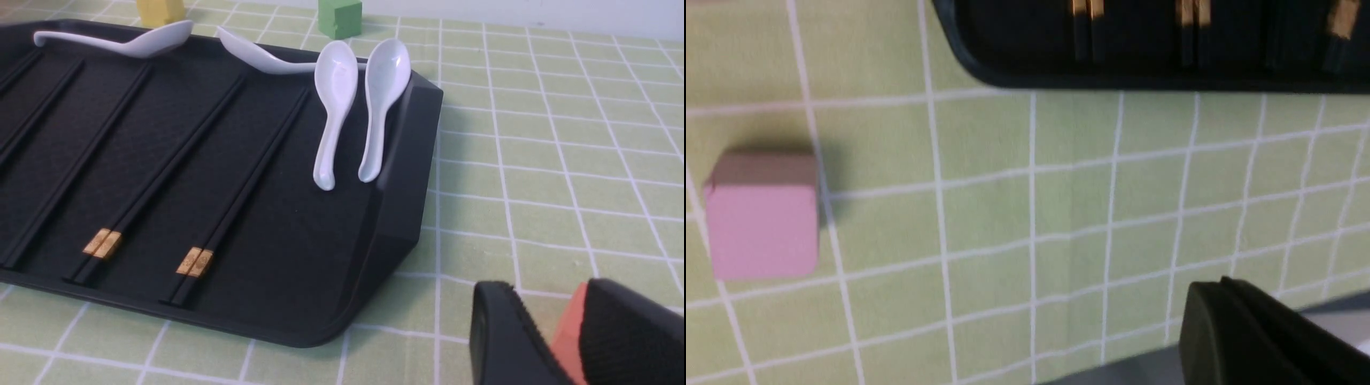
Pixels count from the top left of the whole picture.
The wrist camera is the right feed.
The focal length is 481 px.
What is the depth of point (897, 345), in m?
0.261
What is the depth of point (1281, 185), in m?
0.328
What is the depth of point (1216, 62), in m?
0.256
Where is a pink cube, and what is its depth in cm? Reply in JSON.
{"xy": [763, 219], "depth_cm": 18.4}
